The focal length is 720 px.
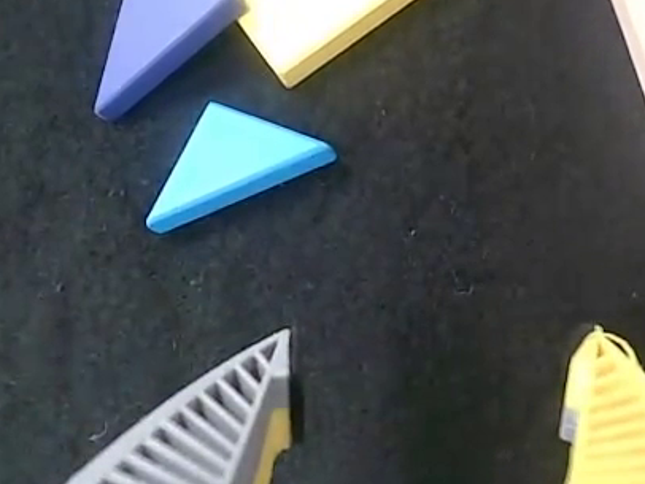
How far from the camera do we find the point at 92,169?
0.192 m

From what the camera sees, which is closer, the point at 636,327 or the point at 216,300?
the point at 636,327

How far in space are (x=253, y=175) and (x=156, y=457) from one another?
85 mm

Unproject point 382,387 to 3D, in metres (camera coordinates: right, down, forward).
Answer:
(0.013, 0.032, 0.157)

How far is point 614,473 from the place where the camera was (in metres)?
0.100

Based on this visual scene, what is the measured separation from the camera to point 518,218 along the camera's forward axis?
158 mm

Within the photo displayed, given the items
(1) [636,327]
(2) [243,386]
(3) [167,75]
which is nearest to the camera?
(2) [243,386]

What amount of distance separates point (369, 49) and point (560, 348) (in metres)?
0.085

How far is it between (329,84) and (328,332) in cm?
6.2

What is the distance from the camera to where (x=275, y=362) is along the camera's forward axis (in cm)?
11.7

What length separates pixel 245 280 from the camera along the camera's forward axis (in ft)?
0.563

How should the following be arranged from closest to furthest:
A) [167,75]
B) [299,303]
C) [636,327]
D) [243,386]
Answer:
[243,386] < [636,327] < [299,303] < [167,75]

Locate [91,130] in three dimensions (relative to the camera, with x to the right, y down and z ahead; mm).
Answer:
(-62, -30, 195)

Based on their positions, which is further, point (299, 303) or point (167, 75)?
point (167, 75)

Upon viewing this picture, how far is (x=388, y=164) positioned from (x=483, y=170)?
22mm

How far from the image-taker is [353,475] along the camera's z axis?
15.3 centimetres

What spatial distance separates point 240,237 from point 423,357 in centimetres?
5.3

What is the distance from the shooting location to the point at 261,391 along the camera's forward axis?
10.8 centimetres

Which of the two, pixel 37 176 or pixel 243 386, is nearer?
pixel 243 386

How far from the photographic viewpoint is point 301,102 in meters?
0.180

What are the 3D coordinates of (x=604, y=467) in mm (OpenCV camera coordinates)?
(39, 31, 101)

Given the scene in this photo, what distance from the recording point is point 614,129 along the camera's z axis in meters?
0.158

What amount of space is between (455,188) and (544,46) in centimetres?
4.0
